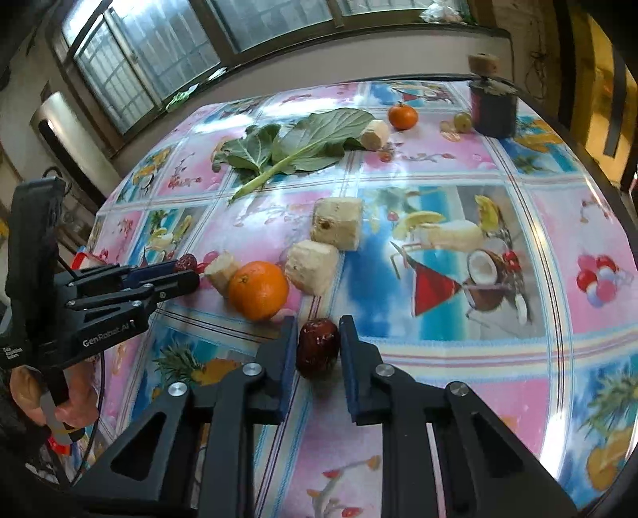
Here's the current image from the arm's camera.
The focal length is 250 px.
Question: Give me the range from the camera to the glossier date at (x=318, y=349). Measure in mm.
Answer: It's about 103 mm away.

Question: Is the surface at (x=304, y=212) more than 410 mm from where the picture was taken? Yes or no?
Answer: no

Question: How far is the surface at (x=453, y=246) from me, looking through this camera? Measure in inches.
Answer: I'd estimate 5.2 in.

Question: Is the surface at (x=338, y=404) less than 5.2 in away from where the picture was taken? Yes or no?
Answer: yes

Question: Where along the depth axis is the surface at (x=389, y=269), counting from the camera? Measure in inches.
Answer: It's roughly 5.5 in from the lens.

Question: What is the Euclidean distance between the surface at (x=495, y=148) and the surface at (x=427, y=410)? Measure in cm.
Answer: It's about 23.3 cm.

